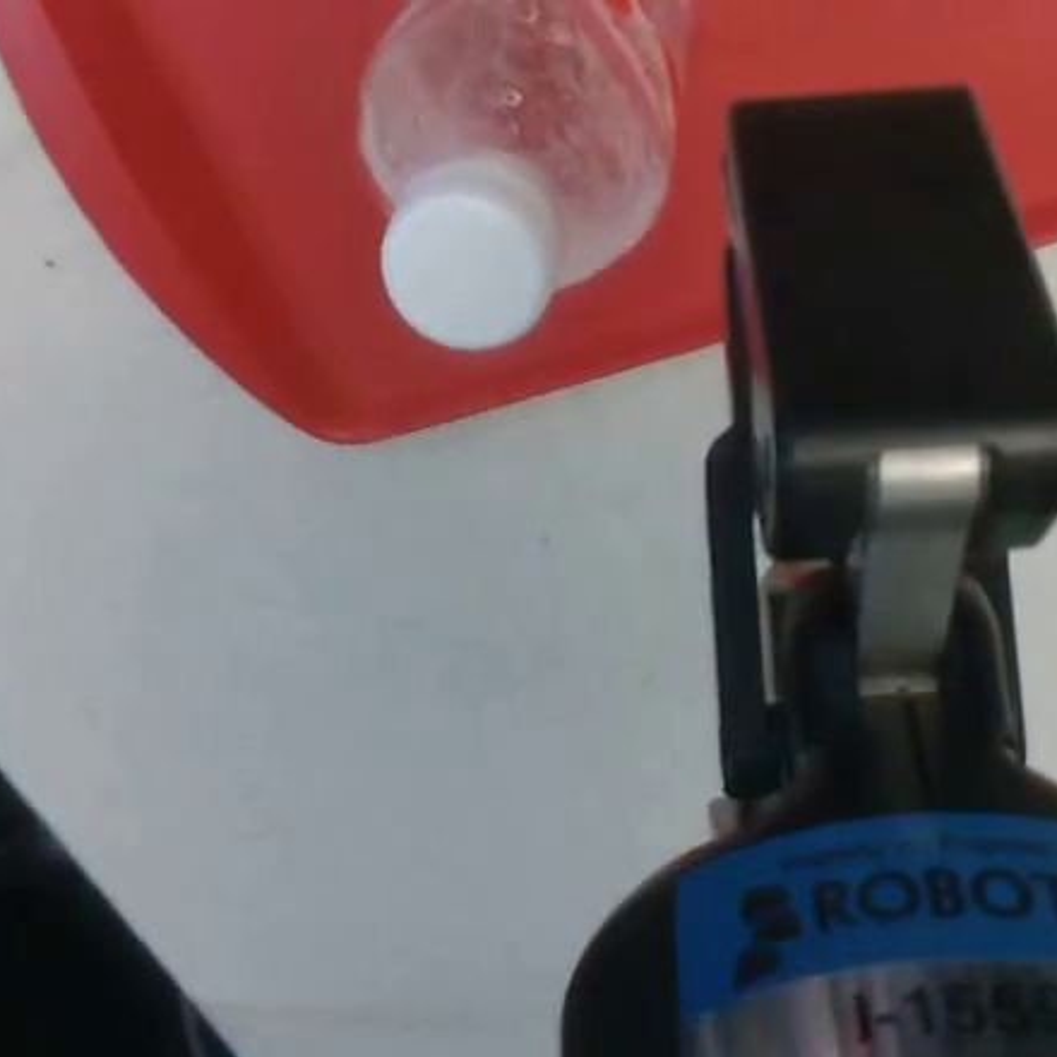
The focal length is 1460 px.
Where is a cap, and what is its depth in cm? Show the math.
Pixel: (464, 267)
Endpoints: (468, 157), (468, 349)
Size in pixels = 349 - 157 = 192 px
Real size: about 3.4 cm
Depth = focal length * real size / size in pixels = 1460 * 3.4 / 192 = 25.9 cm
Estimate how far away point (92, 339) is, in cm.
53.6
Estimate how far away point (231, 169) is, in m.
0.490
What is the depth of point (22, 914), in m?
1.808
